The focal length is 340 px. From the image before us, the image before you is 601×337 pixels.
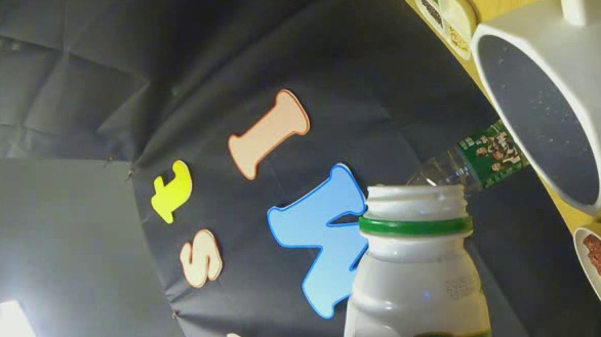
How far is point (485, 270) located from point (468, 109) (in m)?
0.42

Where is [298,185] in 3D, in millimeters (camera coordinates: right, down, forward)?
(-5, 51, 890)

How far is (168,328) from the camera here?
3.844 ft

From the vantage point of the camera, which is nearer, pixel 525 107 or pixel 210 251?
pixel 525 107

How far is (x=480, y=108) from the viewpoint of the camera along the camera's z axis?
2.182ft

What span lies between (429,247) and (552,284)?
2.145 feet

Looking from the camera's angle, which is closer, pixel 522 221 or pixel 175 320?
pixel 522 221

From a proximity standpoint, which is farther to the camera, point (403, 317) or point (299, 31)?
point (299, 31)

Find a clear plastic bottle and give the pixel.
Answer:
(474, 162)

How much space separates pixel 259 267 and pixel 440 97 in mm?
704

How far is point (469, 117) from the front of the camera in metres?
0.68

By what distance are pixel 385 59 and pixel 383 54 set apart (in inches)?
0.76

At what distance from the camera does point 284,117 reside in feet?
3.11

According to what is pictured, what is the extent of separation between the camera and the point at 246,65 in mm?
1003

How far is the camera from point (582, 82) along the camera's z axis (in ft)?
0.17

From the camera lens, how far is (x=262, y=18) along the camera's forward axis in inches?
36.60

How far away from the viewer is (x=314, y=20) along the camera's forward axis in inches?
36.21

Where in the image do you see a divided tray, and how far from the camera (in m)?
(441, 9), 0.373 m

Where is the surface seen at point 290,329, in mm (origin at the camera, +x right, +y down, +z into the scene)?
(-59, 499, 843)
